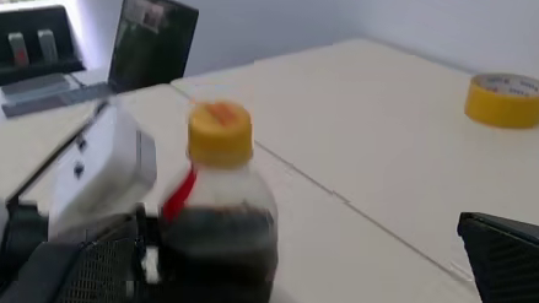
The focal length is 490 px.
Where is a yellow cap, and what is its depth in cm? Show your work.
Pixel: (220, 126)
Opposite edges: (189, 134), (251, 134)
Apparent span = 251 - 189 = 62 px
True span ≈ 2.9 cm
Distance = focal length * true span / apparent span = 490 * 2.9 / 62 = 22.9 cm
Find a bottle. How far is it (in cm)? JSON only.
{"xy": [211, 194], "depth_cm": 23.8}
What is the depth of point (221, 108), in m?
0.24
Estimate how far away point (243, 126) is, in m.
0.23
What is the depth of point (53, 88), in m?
0.93
